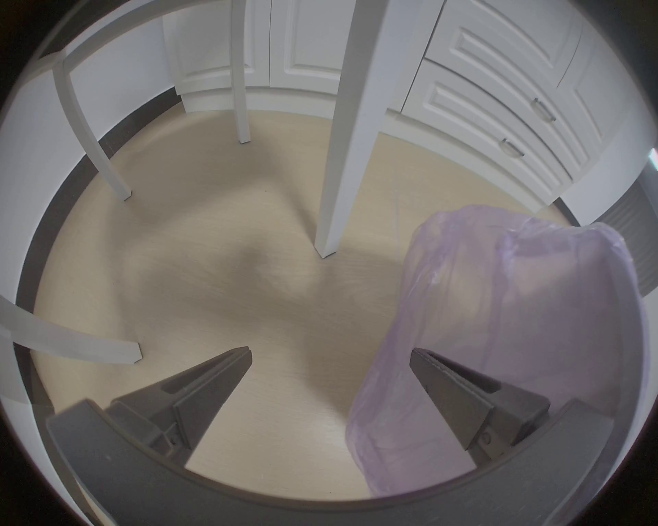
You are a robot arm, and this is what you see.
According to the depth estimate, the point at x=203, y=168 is 318 millimeters from the camera.
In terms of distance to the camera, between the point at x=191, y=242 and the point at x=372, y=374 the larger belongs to the point at x=191, y=242.
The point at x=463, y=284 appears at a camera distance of 280 millimeters.
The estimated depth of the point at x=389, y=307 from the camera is 246 millimeters.
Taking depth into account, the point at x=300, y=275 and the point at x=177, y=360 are 210 millimeters apart.
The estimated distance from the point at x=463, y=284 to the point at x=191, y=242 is 478 millimeters.
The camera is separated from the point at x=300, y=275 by 247 millimeters.
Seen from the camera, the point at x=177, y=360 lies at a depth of 173 millimeters.
